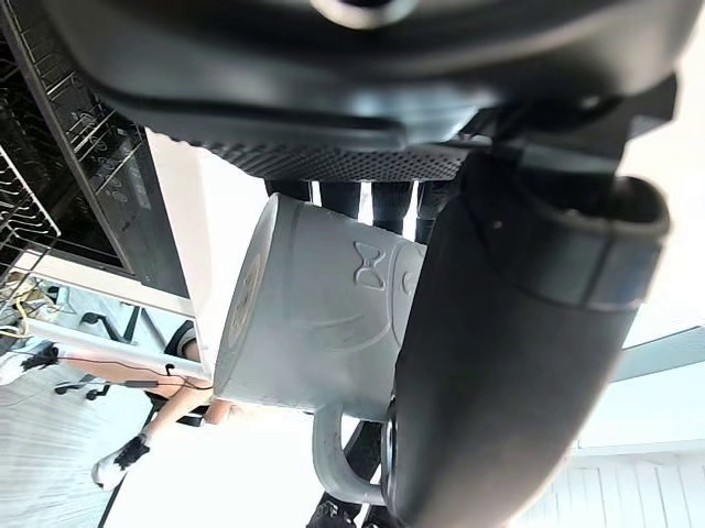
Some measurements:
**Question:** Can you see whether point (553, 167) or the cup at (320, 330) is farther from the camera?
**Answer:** cup at (320, 330)

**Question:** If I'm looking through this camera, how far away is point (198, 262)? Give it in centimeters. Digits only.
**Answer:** 45.3

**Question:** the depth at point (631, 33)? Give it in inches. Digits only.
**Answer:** 1.4

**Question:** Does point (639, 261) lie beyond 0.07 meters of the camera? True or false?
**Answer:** False

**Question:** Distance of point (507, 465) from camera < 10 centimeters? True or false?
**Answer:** True

